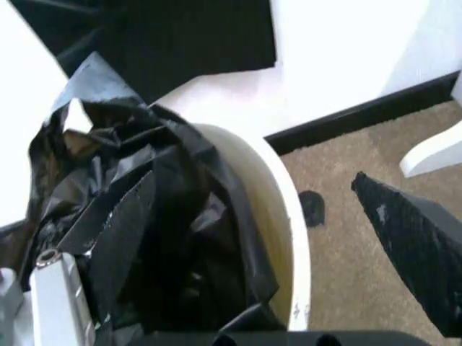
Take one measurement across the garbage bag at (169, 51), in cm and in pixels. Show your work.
True size ~ 31.1 cm
Edges: (51, 51), (274, 51)
Size in pixels = 274 - 51 = 223 px
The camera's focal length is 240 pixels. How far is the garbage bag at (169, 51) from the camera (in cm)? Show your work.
Depth = focal length * true size / size in pixels = 240 * 31.1 / 223 = 33.5 cm
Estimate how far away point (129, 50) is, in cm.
34.0
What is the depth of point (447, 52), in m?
0.417
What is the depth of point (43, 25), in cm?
30.2
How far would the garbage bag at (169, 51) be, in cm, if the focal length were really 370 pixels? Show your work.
Depth = focal length * true size / size in pixels = 370 * 31.1 / 223 = 51.6 cm
